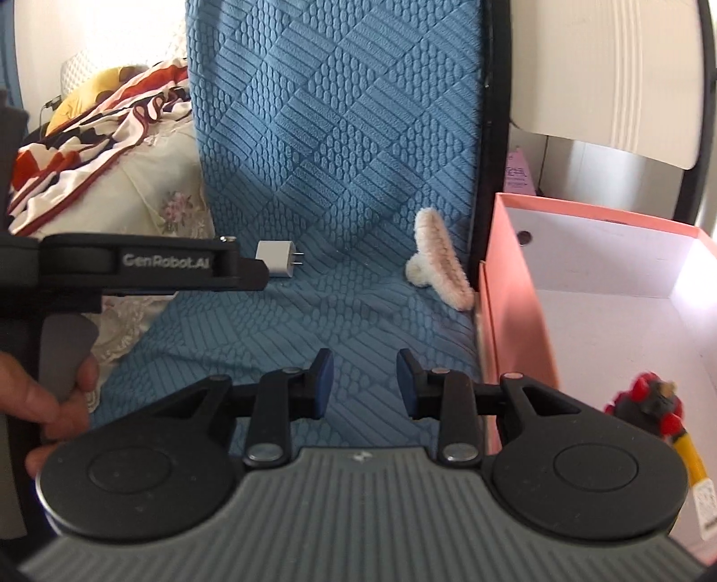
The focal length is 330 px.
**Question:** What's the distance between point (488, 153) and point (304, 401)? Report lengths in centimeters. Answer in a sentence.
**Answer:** Point (304, 401) lies at a distance from point (488, 153) of about 27.6 cm.

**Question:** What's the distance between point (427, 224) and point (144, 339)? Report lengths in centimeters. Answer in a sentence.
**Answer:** Point (144, 339) lies at a distance from point (427, 224) of about 31.6 cm.

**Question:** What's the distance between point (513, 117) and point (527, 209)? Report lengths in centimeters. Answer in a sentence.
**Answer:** Point (527, 209) lies at a distance from point (513, 117) of about 8.8 cm.

